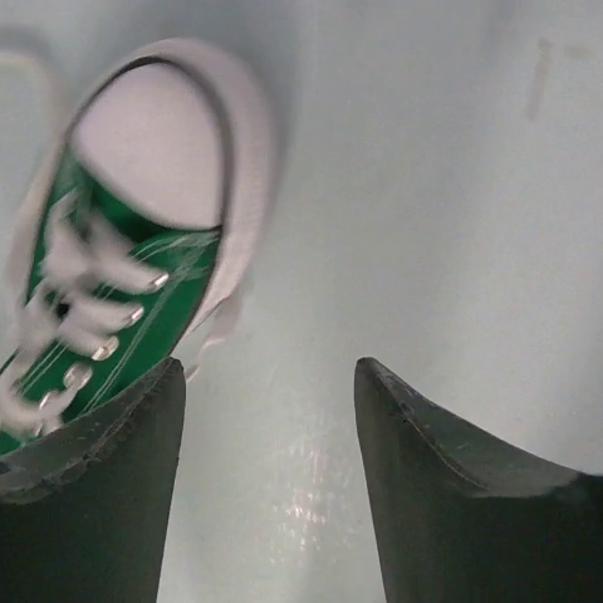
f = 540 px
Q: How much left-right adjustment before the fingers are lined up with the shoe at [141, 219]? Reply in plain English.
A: Approximately 47 millimetres left.
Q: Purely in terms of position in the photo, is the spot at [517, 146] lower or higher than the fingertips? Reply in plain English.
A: In the photo, the spot at [517, 146] appears higher than the fingertips.
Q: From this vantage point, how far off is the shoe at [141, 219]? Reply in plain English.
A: About 202 millimetres.
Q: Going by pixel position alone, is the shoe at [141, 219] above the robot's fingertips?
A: Yes.
